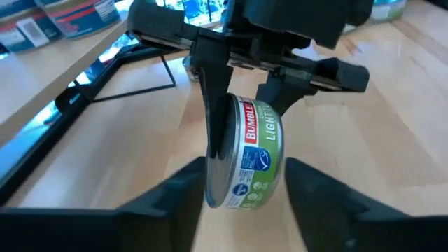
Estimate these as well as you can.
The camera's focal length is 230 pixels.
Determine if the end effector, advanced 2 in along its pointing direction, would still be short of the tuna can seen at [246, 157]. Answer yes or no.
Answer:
No.
